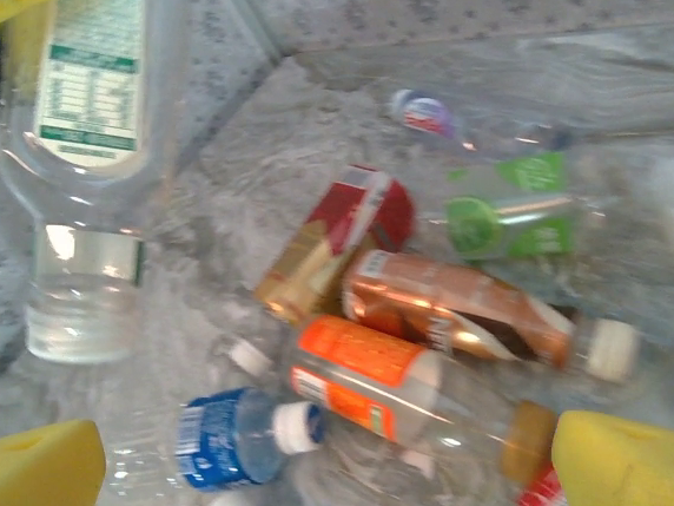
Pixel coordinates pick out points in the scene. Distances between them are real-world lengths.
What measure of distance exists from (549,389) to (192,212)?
0.466 m

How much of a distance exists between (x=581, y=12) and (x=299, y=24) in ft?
1.364

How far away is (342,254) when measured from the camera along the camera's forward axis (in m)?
0.337

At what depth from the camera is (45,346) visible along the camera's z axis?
0.163 metres

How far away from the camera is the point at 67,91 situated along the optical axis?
0.495ft

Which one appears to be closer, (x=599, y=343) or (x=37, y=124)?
(x=37, y=124)

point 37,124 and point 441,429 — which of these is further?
point 441,429

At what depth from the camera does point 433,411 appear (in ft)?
0.816

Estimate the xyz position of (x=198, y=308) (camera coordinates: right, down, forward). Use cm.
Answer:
(-14.2, 5.7, 46.6)

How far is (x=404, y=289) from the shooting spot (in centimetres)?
28.6

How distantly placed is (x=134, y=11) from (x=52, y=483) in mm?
149

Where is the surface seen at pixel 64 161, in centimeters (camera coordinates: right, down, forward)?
(-9.2, -3.1, 15.3)

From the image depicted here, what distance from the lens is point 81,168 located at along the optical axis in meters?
0.155

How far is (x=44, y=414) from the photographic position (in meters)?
0.479

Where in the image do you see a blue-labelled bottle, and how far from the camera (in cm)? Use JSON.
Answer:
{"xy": [229, 433], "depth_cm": 27.8}

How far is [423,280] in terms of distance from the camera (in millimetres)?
283

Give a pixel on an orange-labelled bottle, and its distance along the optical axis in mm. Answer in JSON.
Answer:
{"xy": [369, 375], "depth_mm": 259}

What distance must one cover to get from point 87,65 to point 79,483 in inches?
5.20

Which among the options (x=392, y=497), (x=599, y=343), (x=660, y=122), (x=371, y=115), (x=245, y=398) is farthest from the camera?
(x=371, y=115)
